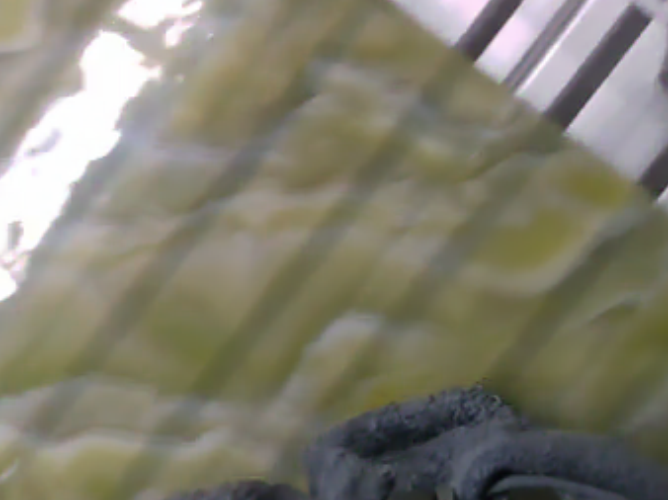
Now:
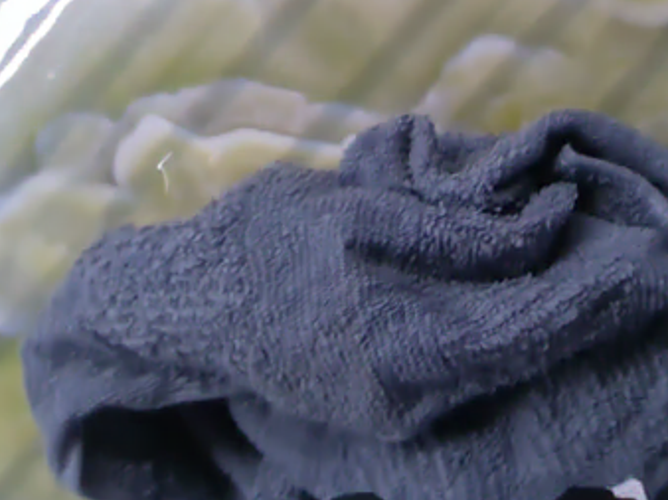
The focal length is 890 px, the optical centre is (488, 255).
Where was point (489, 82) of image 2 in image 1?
[353, 366]
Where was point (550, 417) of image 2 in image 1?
out of view
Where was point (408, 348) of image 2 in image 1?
out of view
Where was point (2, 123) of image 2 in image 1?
out of view
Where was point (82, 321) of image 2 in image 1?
out of view
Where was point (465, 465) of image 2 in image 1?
out of view
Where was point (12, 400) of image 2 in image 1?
out of view
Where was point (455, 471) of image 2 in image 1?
out of view
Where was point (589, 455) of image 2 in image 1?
out of view
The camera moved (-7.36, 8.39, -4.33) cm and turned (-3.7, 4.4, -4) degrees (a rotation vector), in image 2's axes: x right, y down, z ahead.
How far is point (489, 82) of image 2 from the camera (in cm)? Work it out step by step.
Same point in image 1: (353, 366)
Lens distortion: small
Without the rotation = (353, 366) rotated by (3.7, -4.4, 4) degrees = (278, 297)
Parallax in y = 297 - 82 = 215 px
Pixels from centre = 297 - 255 = 42 px
Depth = (focal length * move down - pixels from centre * move ahead) / parallax = (890 * 8.39 - 42 * (-4.33)) / 215 = (7467.1 - (-181.86)) / 215 = 7648.96 / 215 = 35.6 cm
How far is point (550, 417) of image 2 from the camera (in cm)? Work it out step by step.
Same point in image 1: out of view, so can't triangulate
Depth ≈ 30.6 cm
